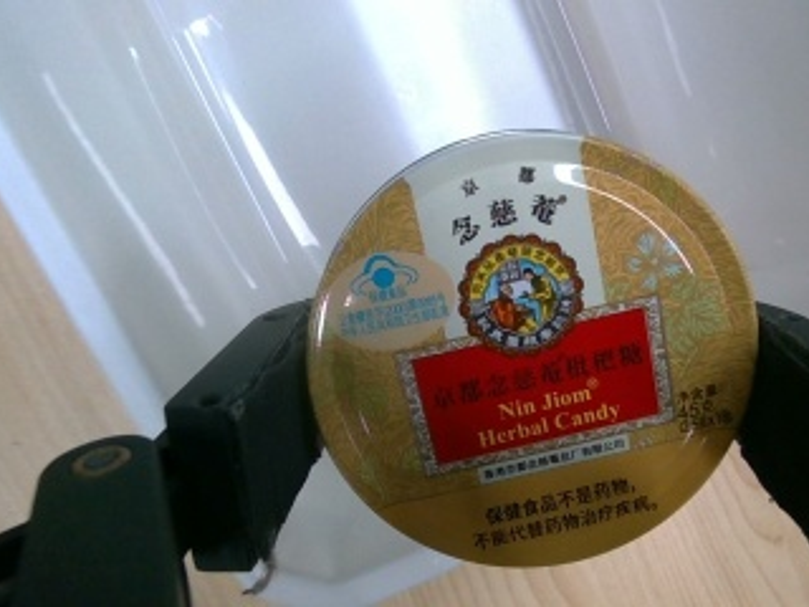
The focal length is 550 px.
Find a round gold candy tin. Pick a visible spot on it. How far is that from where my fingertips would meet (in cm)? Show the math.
Where the fingertips would meet: at (522, 345), depth ≈ 11.2 cm
Round gold candy tin: at (534, 327), depth ≈ 7.9 cm
Forward = object depth − fingertip depth = 7.9 − 11.2 = -3.3 cm
Right of the fingertips ≈ -0.1 cm
Down from the fingertips ≈ -0.5 cm
Distance = √(forward² + right² + down²) = √((-3.3)² + (-0.1)² + (-0.5)²) = 3.3 cm
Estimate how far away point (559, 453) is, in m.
0.083
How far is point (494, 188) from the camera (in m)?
0.075
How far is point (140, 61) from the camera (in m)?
0.207
